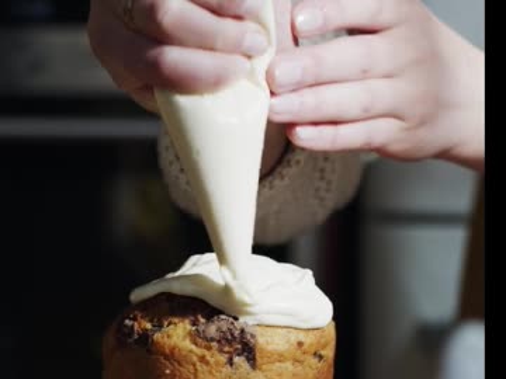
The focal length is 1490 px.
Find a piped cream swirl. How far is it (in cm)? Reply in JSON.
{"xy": [263, 284], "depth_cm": 62.9}
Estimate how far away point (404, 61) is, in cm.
72.8
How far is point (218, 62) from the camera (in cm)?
59.1
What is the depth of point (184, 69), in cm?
59.0
